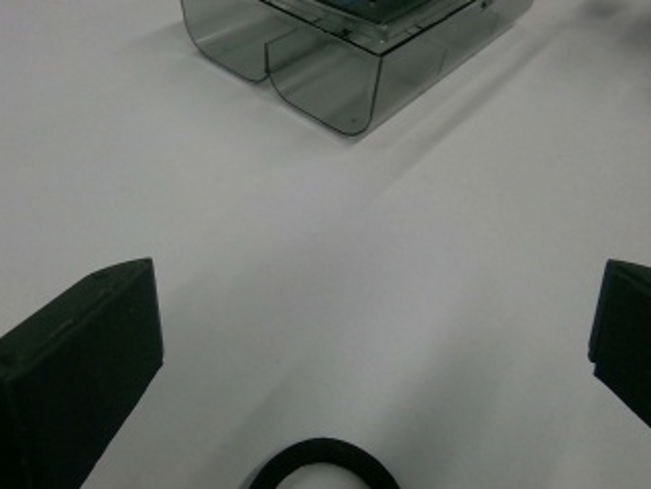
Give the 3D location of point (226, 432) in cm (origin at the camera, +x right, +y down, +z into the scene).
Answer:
(-2.8, 5.4, 12.6)

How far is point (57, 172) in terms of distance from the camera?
18.3 centimetres

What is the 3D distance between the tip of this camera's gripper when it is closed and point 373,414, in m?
0.047

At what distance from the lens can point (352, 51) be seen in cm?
17.9

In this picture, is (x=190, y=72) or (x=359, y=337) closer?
(x=359, y=337)

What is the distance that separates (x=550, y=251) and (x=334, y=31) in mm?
124

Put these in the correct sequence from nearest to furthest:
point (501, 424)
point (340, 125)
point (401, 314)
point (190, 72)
point (501, 424)
point (401, 314)
point (340, 125)
point (190, 72)

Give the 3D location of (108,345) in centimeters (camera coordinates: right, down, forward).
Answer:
(-3.5, 1.6, 7.2)

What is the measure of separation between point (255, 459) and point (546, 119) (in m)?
0.215

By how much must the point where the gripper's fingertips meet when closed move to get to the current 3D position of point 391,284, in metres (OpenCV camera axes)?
(0.012, 0.007, 0.047)

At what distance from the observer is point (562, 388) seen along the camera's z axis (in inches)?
5.52

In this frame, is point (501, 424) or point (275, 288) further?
point (275, 288)

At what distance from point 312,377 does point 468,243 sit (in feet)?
0.272

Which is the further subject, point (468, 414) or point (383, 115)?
point (383, 115)

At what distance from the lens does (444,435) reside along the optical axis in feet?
0.424

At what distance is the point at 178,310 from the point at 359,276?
0.064m

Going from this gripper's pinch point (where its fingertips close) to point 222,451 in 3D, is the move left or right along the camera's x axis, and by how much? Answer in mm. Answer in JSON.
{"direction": "left", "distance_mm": 41}

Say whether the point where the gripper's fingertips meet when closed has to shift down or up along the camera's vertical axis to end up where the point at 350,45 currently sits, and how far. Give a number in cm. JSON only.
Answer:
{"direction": "up", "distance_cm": 8.7}

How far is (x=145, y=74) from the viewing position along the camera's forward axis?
22.9cm

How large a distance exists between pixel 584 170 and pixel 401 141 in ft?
0.292

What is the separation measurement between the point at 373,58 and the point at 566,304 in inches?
4.73

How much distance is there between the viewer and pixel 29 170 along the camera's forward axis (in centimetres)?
18.2

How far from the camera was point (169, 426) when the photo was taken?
12.6cm

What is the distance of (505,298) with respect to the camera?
16.0 centimetres

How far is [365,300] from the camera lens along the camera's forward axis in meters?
0.156

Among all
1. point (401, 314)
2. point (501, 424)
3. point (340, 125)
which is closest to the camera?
point (501, 424)

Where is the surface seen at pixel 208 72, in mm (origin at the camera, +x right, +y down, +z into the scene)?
(-62, -91, 234)
